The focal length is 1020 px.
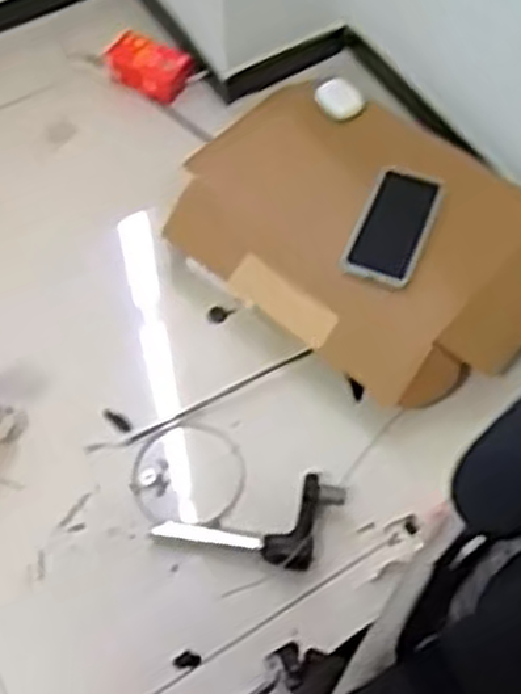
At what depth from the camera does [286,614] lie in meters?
1.046

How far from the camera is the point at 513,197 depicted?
1117 millimetres

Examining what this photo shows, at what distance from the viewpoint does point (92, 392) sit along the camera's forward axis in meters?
1.533

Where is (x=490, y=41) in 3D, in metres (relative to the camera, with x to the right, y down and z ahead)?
(0.359, -0.477, 1.544)

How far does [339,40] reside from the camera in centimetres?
144.1

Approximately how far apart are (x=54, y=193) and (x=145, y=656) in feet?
2.175

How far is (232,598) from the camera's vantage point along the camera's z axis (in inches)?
41.10

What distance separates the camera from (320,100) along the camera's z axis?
1.273 m

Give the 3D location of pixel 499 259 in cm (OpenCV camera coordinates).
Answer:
(26.2, -9.7, 110.1)

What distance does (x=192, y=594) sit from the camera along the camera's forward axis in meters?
1.056

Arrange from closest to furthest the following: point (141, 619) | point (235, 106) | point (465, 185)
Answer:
1. point (141, 619)
2. point (465, 185)
3. point (235, 106)

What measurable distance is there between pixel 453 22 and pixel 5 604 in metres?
1.028

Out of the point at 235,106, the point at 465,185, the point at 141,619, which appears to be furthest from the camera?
the point at 235,106

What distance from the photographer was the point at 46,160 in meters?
1.378

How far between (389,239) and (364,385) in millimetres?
168

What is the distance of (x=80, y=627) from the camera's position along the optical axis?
3.462ft

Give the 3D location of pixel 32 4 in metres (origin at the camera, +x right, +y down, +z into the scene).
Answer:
(-0.332, -0.500, 1.470)

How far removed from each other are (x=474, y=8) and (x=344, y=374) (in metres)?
0.684

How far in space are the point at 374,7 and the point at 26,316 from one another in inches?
26.43

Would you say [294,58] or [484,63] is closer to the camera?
[294,58]

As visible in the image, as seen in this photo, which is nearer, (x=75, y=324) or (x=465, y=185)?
(x=465, y=185)

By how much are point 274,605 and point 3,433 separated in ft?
1.132

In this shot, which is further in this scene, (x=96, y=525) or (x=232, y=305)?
(x=232, y=305)
